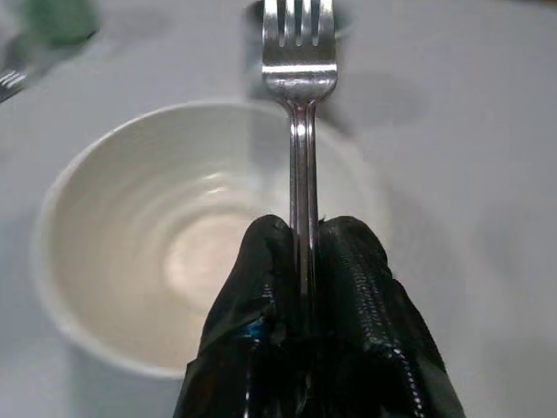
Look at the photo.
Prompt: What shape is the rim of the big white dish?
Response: Round, like a circle.

Prompt: How far does the camera sit from the metal fork at (x=300, y=87) in millimetres?
Response: 119

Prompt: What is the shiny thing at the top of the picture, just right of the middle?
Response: It is a metal fork with its tines pointing up.

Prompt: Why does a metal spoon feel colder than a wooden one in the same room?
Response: Metal conducts heat away from your hand faster than wood does.

Prompt: What's farther from the viewpoint: pixel (x=506, y=238) or pixel (x=39, y=92)?
Response: pixel (x=39, y=92)

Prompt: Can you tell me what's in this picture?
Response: A gripper with black-covered fingers holds a metal fork above a white tabletop, with a white bowl beneath it and a few blurry items in the background.

